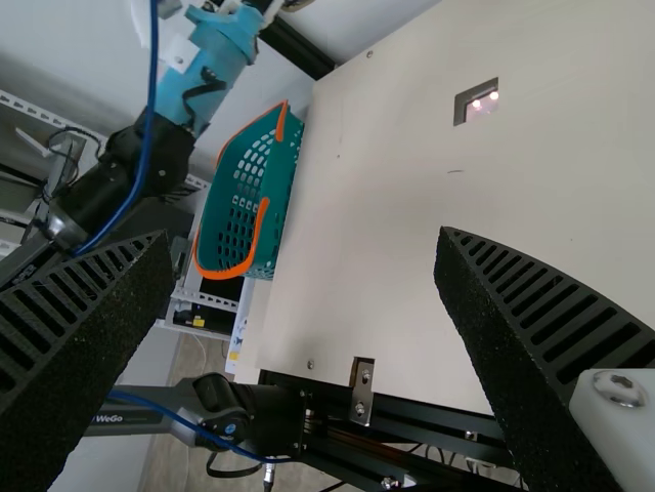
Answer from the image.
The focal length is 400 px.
the teal basket at (278, 185) camera range: 78.6 centimetres
farther object (the point at (312, 69) | the point at (238, 183)): The point at (238, 183)
the point at (420, 391) distance to camera: 45.5 centimetres
the point at (619, 16) camera depth: 41.4 centimetres
